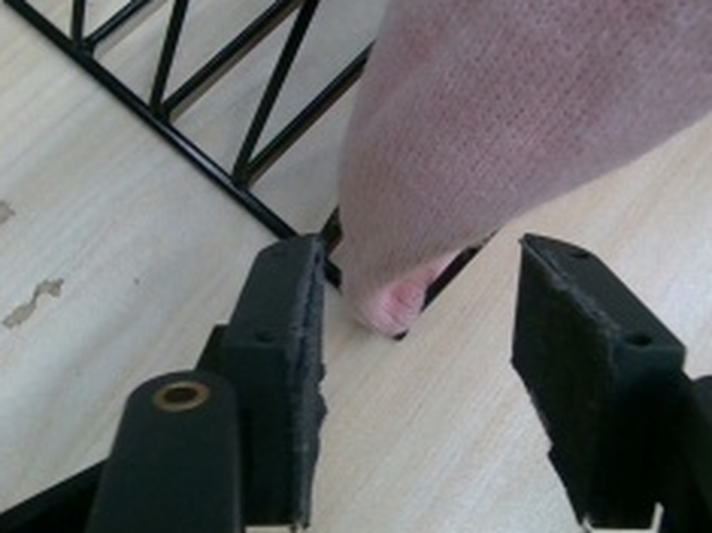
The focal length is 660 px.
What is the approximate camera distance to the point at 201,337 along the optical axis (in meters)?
0.186

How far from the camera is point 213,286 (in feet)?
0.622

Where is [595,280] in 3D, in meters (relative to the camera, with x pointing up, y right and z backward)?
(-0.002, 0.033, -0.090)

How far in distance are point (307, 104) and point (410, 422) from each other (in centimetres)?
10.2

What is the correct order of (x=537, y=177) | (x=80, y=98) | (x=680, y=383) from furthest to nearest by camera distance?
(x=80, y=98), (x=537, y=177), (x=680, y=383)

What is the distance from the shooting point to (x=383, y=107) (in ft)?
0.367

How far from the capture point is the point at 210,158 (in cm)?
19.9

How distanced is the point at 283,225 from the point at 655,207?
122 mm

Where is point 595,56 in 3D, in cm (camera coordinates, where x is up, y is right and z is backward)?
(2.7, 3.1, -8.4)

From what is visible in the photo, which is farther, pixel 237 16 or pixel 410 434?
pixel 237 16

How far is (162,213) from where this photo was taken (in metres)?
0.193

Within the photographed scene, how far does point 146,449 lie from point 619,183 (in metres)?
0.190

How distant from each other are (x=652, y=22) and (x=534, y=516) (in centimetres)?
14.8

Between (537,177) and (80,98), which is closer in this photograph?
(537,177)

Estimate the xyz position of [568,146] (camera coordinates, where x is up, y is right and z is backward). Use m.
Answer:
(0.018, 0.031, -0.095)

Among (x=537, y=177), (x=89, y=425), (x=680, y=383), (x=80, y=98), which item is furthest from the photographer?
(x=80, y=98)

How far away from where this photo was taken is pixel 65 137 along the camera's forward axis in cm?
19.5

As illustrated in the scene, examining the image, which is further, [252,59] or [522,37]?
[252,59]

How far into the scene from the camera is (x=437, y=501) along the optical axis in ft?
0.603

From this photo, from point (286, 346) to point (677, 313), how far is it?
17.0 cm

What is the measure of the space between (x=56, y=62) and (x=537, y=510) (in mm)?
195

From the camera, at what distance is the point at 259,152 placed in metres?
0.197

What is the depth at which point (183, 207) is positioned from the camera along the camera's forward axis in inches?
7.64
